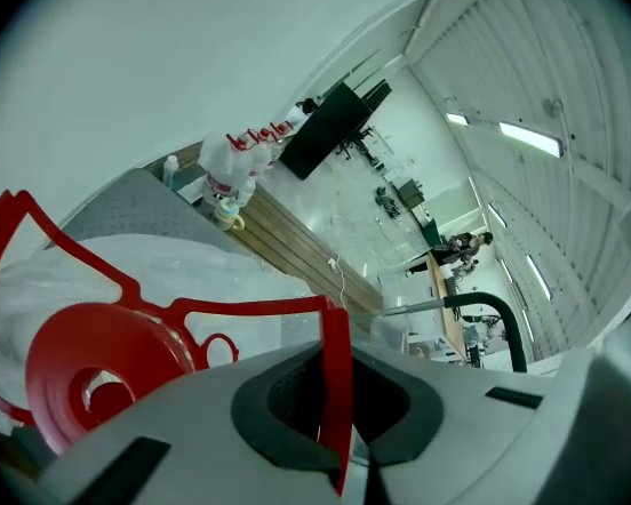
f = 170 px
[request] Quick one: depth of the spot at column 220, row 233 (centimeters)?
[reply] approximately 59.5 cm
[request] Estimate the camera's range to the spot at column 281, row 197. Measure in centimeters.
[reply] approximately 159.5 cm
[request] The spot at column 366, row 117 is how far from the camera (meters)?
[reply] approximately 1.311 m
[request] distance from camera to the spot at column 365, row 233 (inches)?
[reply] approximately 97.4 in
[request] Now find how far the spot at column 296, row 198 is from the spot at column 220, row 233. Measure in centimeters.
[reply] approximately 125.3 cm
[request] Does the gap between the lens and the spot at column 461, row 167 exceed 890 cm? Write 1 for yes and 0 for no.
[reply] 0
